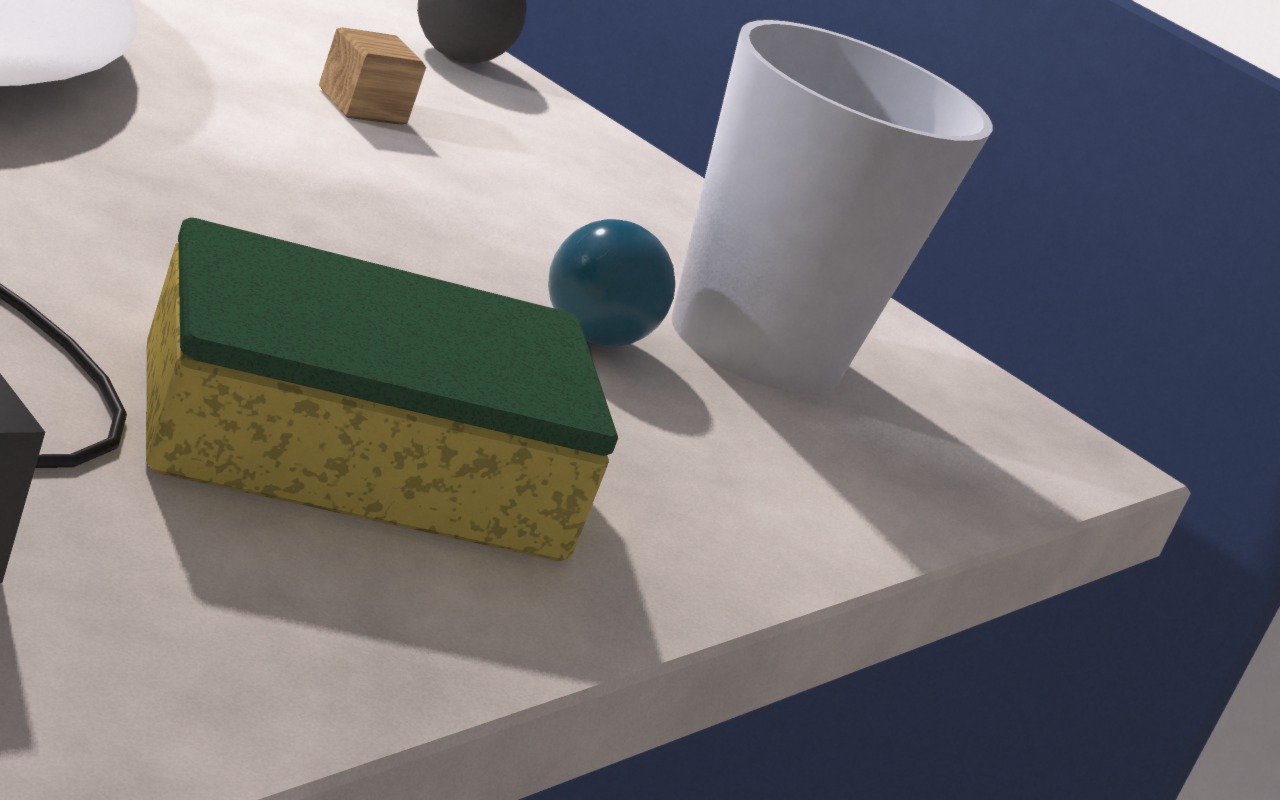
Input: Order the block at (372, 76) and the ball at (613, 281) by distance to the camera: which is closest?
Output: The ball.
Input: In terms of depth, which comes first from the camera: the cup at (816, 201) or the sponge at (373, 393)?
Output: The sponge.
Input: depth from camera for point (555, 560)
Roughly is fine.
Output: About 65 centimetres.
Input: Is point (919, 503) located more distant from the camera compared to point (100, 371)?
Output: Yes.
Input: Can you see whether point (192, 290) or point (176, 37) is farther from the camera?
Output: Point (176, 37).
